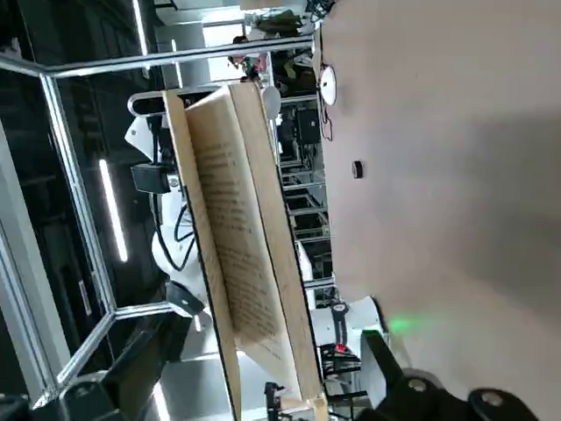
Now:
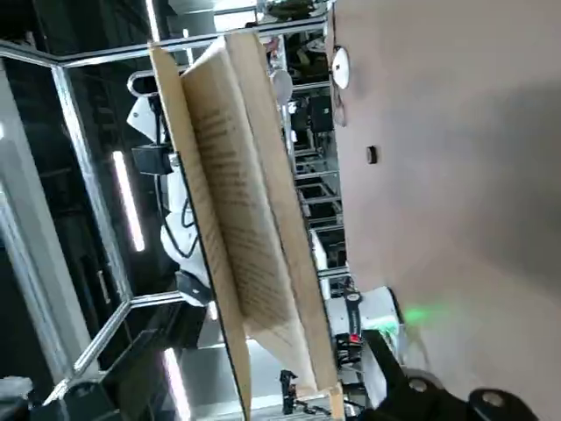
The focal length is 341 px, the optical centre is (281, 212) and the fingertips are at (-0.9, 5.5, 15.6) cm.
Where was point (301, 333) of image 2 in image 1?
[289, 346]
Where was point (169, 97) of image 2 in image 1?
[178, 133]
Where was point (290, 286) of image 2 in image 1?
[280, 303]
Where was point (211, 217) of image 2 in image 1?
[210, 241]
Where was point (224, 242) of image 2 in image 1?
[220, 262]
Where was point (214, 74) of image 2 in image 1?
[217, 114]
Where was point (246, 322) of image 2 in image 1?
[237, 336]
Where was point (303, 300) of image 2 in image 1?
[291, 316]
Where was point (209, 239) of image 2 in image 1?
[208, 261]
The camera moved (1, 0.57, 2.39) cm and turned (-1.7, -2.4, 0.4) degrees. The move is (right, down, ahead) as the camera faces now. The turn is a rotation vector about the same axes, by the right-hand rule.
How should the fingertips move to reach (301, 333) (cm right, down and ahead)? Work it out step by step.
Same point in image 1: (289, 346)
Lens distortion: small
Without the rotation = (289, 346) rotated by (1.7, 2.4, -0.4) degrees = (304, 335)
Disparity in x = 304 - 301 = 3 px, too small to triangulate
Depth by eye ~ 21.2 cm
Right of the camera = (x - centre x) * depth / focal length = (301 - 281) * 21.2 / 341 = 1.2 cm
Down from the camera = (y - centre y) * depth / focal length = (333 - 212) * 21.2 / 341 = 7.5 cm
Offset = (right, down, depth) - fingertips = (1.2, 7.5, 21.2) - (-0.9, 5.5, 15.6) = (2.1, 2.0, 5.6) cm
Between the fingers? no
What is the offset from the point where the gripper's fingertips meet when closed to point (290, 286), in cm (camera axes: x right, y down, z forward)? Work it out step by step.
Same point in image 1: (280, 303)
Lens distortion: small
Without the rotation = (280, 303) rotated by (1.7, 2.4, -0.4) degrees = (295, 292)
Disparity in y = 292 - 286 = 6 px, too small to triangulate
Depth by eye ~ 20.6 cm
Right of the camera = (x - centre x) * depth / focal length = (290 - 281) * 20.6 / 341 = 0.5 cm
Down from the camera = (y - centre y) * depth / focal length = (286 - 212) * 20.6 / 341 = 4.5 cm
Offset = (right, down, depth) - fingertips = (0.5, 4.5, 20.6) - (-0.9, 5.5, 15.6) = (1.4, -1.0, 5.0) cm
Between the fingers? no
